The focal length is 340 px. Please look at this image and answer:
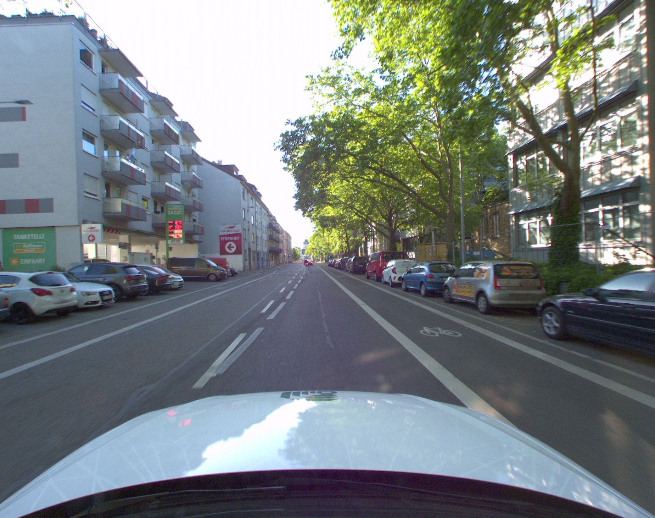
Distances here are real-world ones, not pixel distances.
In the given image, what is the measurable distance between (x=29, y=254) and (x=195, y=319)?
18.9 meters

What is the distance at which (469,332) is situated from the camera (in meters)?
7.03

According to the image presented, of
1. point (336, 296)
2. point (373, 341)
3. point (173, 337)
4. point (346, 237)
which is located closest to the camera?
point (373, 341)

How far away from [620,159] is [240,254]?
39233mm

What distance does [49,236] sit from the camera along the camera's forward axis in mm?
20087

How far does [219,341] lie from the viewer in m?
6.27

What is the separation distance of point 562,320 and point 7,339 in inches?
454

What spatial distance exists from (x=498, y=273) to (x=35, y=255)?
2494 cm

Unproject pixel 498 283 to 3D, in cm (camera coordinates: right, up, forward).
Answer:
(452, -65, 955)

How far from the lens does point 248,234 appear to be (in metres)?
52.7

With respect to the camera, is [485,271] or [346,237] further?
[346,237]

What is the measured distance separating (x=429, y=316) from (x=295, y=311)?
3.61 m

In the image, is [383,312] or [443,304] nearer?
[383,312]

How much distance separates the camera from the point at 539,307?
724 centimetres

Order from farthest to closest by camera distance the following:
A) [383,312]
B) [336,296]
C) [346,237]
1. [346,237]
2. [336,296]
3. [383,312]

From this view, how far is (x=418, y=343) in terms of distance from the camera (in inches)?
241

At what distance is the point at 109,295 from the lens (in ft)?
39.5

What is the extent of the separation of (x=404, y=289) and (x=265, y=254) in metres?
55.4

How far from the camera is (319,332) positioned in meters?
6.98

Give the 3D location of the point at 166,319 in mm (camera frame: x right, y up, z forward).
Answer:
(-4332, -1598, 8908)

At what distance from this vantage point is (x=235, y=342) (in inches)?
245

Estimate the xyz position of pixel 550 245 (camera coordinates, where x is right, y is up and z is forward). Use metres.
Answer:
(8.66, 0.51, 14.10)

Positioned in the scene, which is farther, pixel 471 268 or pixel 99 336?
pixel 471 268
